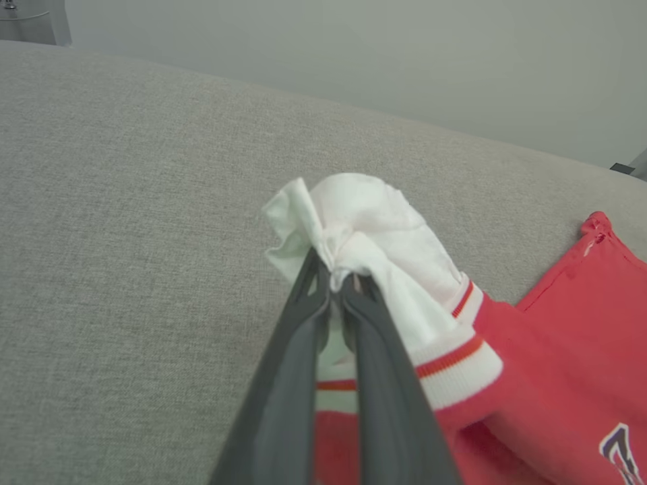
Prompt: the depth at pixel x=47, y=222?
Response: 17.9 cm from the camera.

Prompt: Between pixel x=625, y=393 and pixel x=79, y=447, what's closest to the camera?
Response: Looks like pixel x=79, y=447.

Prompt: Depth to pixel x=512, y=243, please.
Response: 27.3 cm, roughly.

